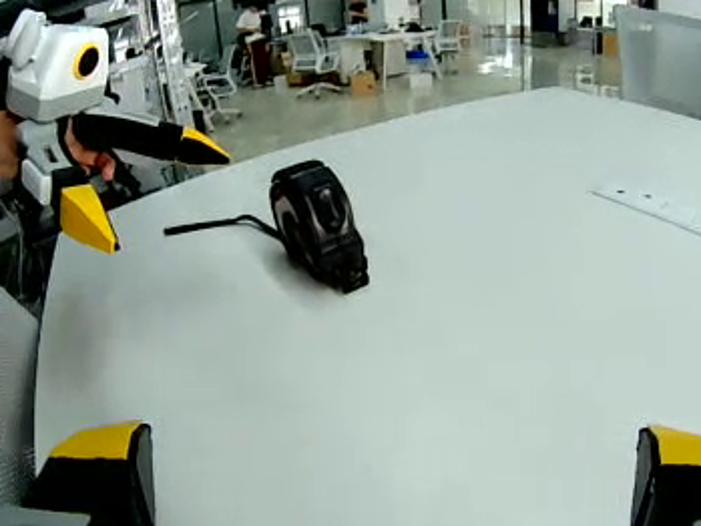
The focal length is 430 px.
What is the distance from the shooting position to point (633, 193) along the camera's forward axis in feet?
1.30

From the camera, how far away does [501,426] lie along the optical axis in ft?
0.64

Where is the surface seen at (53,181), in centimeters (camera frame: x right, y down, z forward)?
(-17.0, -4.0, 19.5)

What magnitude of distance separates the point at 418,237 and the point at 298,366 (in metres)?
0.17

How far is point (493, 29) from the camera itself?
16.671ft

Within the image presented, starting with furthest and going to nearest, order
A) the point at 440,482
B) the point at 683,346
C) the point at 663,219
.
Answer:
1. the point at 663,219
2. the point at 683,346
3. the point at 440,482

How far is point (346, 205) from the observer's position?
0.32m

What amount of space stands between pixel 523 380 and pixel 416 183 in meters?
0.31

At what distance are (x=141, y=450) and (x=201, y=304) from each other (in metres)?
0.24

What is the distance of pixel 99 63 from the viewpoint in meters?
0.24

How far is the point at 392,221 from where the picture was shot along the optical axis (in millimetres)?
410

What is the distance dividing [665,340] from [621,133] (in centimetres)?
52.2

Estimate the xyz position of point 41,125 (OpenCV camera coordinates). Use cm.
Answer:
(-21.5, -8.6, 22.3)

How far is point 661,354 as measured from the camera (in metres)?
0.20

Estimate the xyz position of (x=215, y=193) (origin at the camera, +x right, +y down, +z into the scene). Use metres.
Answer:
(-0.183, -0.090, 0.550)

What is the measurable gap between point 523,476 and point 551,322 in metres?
0.12

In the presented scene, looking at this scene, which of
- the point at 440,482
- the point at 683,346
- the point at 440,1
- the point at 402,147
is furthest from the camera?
the point at 440,1

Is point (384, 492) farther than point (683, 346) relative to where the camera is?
No

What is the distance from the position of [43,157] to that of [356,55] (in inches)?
194.20

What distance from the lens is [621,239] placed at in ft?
1.04

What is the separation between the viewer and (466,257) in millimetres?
334

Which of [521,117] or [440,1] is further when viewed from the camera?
[440,1]

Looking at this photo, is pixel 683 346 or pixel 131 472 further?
pixel 683 346
